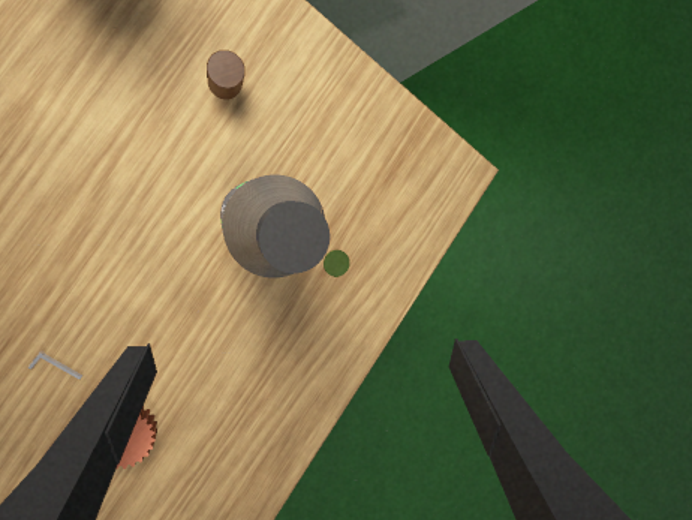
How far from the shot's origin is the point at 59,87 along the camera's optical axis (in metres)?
0.248

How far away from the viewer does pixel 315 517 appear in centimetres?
121.7

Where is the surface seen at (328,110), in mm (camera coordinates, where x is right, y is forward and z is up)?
(-16, 319, 133)

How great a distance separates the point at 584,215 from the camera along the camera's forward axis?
137.1 cm

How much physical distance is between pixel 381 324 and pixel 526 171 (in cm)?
110.3

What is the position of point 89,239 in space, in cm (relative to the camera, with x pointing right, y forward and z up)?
(-20.0, 27.4, 1.7)

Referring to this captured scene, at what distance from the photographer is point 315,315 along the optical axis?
34.8cm

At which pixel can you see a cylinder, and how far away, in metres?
[225, 74], 0.255 metres

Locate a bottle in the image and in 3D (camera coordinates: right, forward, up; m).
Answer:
[280, 228], at (-0.027, 0.152, 0.014)

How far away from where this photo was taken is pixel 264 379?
342 mm

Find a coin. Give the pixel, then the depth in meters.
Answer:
(336, 262), 0.344 meters

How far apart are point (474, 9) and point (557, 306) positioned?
1075mm

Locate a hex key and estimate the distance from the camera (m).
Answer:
(56, 363), 0.279 m

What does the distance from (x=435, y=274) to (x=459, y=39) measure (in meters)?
0.683

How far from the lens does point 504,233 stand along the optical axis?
127.4 cm

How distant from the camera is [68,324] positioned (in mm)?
280

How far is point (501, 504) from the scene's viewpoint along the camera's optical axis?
1452mm

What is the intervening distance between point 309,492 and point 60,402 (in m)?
1.075
